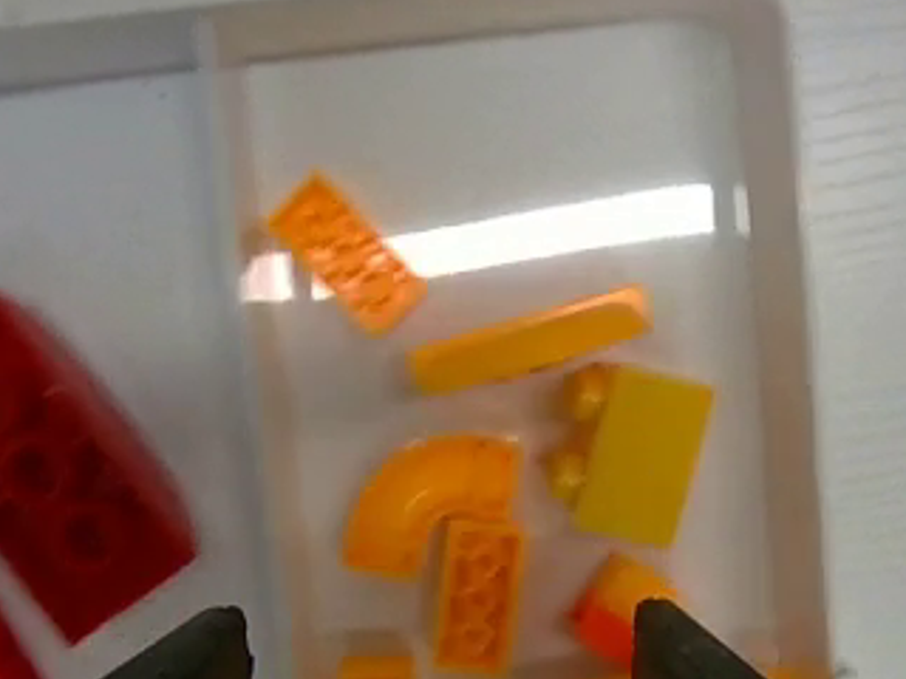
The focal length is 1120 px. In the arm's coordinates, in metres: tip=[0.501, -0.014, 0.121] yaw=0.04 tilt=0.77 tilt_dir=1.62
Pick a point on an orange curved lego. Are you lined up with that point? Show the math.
Orange curved lego: at (462, 473)
Going straight down, the gripper lands at: (458, 538)
Gap right in the picture ≈ 0.002 m
Gap up in the picture ≈ 0.013 m
Picture right, in the arm's axes = (cos(yaw), sin(yaw)) = (cos(0.04), sin(0.04)) = (0.999, 0.040)
Picture up, in the arm's axes = (-sin(yaw), cos(yaw)) = (-0.040, 0.999)
Move = gap right × picture right + gap up × picture up = 0.002 × (0.999, 0.040) + 0.013 × (-0.040, 0.999) = (0.001, 0.013) m
Goal = tip + move = (0.501, -0.014) + (0.001, 0.013) = (0.502, -0.001) m
Distance to move = √(0.001² + 0.013²) = 0.013 m
Lined up (within 0.02 m)? 0.013 < 0.02, so yes
